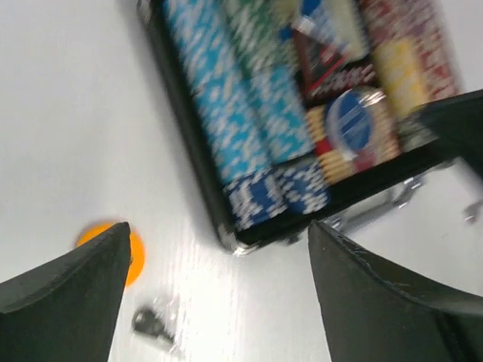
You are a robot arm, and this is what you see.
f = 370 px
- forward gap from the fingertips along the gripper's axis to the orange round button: 5.5 centimeters
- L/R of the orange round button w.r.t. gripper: Left
